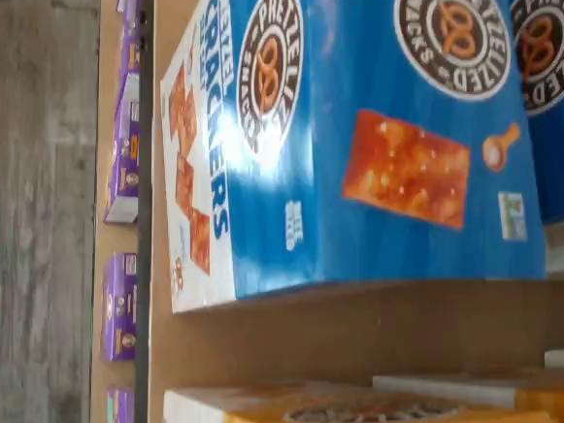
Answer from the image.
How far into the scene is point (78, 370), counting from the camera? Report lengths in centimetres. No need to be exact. about 98 cm
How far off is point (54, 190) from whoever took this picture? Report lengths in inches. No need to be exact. about 40 in
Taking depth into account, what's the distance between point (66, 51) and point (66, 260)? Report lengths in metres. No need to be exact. about 0.38 m
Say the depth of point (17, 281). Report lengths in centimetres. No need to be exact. about 98 cm
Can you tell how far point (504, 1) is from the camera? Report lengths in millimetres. about 178 mm
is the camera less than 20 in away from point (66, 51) no
